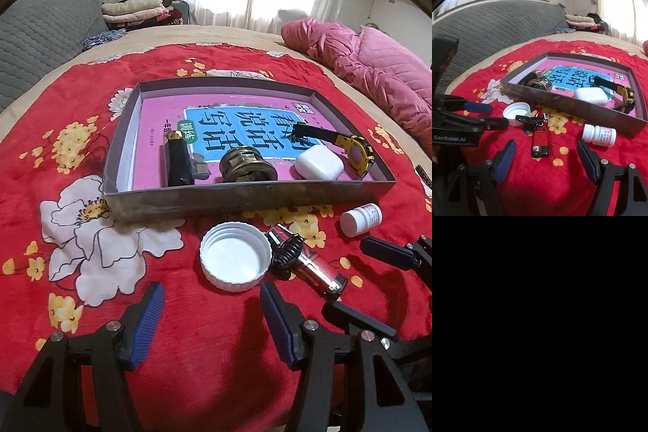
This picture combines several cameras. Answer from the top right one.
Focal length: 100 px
Input: How much more distant than the small white bottle at (599, 135) is the black hair clip at (531, 121) (millimetres)?
Output: 44
Input: For this image, is the spot at (494, 145) less than 300 millimeters away from the camera?
Output: Yes.
Input: Can you tell how much farther the camera is from the spot at (610, 83) than from the spot at (531, 189) (millimetres)?
Output: 75
Input: Please determine how far apart the black hair clip at (531, 121) and the red lighter at (540, 139) are. Give it in millimetres.
Output: 33
